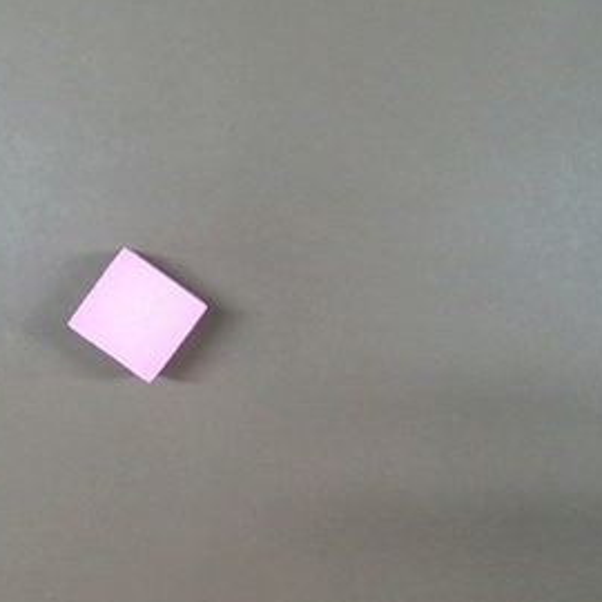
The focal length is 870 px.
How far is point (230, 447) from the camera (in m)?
0.604
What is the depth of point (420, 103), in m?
0.571
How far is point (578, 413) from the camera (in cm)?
59.8
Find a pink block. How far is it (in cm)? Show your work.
Location: (137, 313)
Opposite edges: (96, 286), (180, 345)
Apparent size = √((180 - 96)² + (345 - 286)²) = 103 px
True size ≈ 6.3 cm
Depth = focal length · true size / apparent size = 870 · 6.3 / 103 = 53.2 cm
